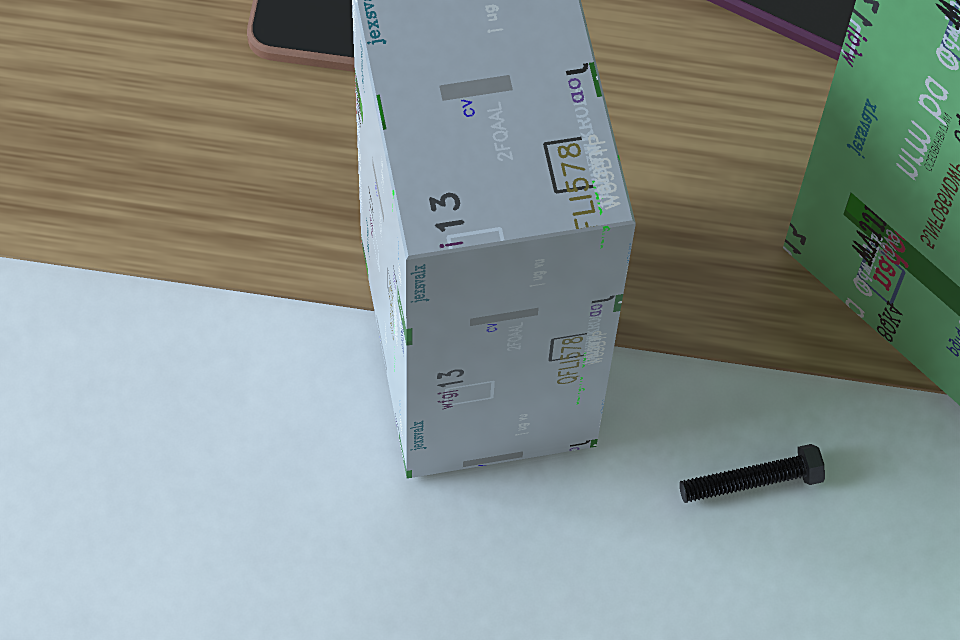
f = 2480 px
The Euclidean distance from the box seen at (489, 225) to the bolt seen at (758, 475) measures 18.4 cm.
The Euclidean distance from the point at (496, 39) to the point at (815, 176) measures 15.3 cm.
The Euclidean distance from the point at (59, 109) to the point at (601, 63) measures 19.8 cm.
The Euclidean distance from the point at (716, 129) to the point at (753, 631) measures 19.0 cm.
